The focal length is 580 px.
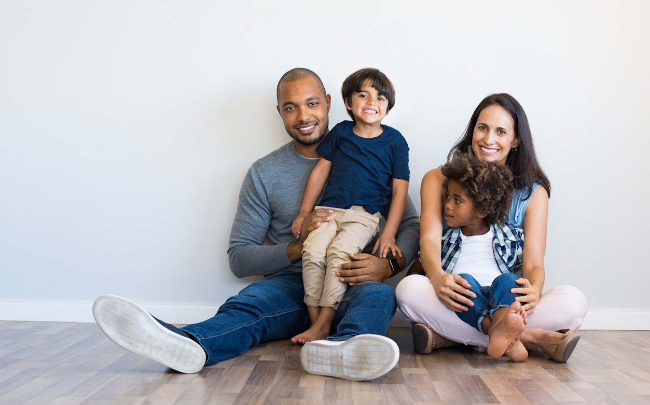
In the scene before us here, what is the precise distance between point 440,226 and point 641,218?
946 millimetres

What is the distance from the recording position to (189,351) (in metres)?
1.57

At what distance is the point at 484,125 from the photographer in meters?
2.08

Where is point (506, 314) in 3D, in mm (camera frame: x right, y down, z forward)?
(524, 324, 1689)

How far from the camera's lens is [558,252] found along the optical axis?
7.82 feet

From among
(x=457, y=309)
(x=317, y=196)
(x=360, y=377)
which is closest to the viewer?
(x=360, y=377)

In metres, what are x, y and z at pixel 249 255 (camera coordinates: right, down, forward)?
(-0.29, 0.20, 2.23)

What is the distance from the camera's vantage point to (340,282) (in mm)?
1948

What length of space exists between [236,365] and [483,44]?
1584mm

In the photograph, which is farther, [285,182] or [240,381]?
[285,182]

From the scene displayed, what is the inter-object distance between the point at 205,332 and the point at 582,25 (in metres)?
1.88

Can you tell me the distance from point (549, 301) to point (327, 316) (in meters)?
0.72

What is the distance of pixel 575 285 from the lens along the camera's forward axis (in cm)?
241

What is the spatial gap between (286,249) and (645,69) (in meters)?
1.61

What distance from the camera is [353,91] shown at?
85.6 inches

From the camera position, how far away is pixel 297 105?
2.23 meters

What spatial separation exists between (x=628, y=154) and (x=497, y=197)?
842mm

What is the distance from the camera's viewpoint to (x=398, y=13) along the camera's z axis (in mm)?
2379

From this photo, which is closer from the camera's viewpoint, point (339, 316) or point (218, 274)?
point (339, 316)

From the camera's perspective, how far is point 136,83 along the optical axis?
2.44m

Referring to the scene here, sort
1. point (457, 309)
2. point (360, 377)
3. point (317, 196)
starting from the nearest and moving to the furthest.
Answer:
1. point (360, 377)
2. point (457, 309)
3. point (317, 196)

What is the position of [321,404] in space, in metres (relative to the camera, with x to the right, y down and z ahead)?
(-0.01, 0.46, 1.33)

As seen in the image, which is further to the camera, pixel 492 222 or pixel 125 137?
pixel 125 137
